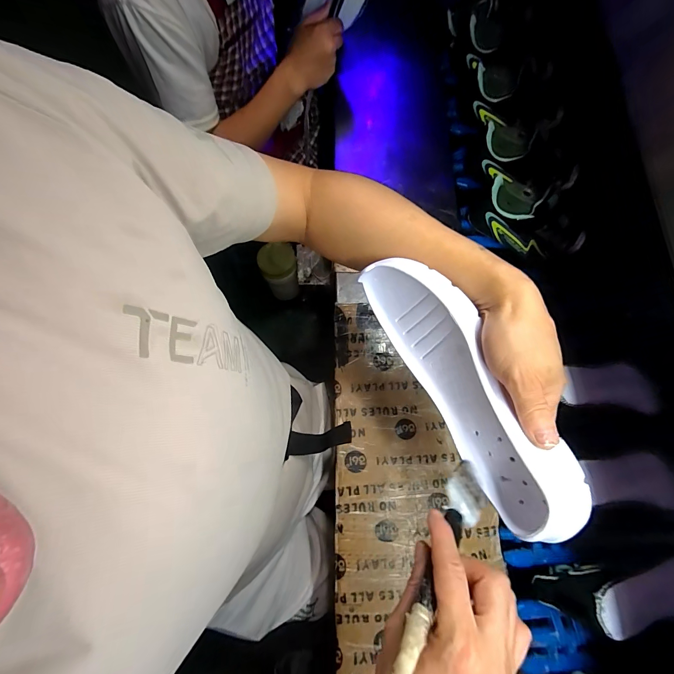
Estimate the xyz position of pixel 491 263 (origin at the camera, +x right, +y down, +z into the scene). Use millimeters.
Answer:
(130, -62, 284)

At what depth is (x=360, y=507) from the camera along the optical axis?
0.508m

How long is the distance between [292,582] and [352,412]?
0.343m

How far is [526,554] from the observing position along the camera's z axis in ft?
1.761

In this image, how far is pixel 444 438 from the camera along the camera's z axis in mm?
538

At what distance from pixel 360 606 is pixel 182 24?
858 millimetres

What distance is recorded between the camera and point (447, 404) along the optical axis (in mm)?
351

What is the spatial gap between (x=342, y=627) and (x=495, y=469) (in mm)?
349

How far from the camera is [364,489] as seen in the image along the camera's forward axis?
515mm

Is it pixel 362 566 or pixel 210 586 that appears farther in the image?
pixel 362 566

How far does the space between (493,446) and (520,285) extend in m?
0.154

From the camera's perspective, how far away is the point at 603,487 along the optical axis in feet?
1.560

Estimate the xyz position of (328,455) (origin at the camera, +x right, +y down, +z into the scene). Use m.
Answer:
(-0.015, 0.213, 0.604)

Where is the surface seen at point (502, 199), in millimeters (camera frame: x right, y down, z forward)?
(297, -246, 604)

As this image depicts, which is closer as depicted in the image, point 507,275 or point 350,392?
point 507,275

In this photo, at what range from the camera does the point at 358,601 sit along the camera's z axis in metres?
0.478

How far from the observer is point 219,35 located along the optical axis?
0.525 metres

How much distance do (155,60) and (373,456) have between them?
68.5 centimetres

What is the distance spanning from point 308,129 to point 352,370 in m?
0.639

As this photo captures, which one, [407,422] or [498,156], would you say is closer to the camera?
[407,422]

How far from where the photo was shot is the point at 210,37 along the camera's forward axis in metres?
0.520

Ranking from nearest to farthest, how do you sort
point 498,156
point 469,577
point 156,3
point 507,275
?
point 469,577
point 507,275
point 156,3
point 498,156

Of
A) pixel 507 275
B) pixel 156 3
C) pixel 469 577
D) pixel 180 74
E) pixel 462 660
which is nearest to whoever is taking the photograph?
pixel 462 660
